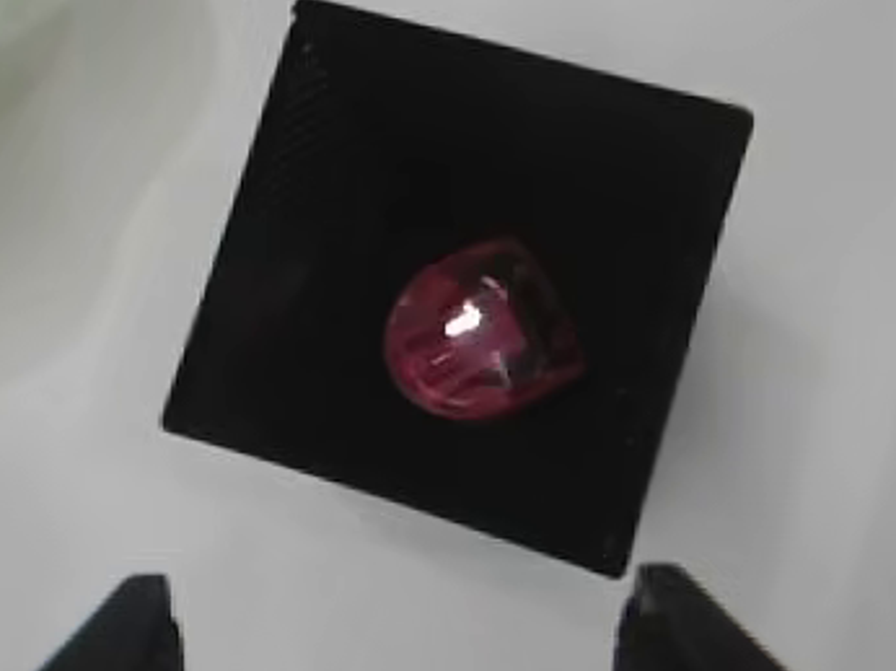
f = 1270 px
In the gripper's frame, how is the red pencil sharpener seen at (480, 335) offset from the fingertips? 2.0 cm to the right, 2.6 cm down, 12.0 cm forward
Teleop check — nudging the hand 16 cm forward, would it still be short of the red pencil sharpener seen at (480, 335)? No
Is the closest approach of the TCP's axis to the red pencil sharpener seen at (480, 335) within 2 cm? No
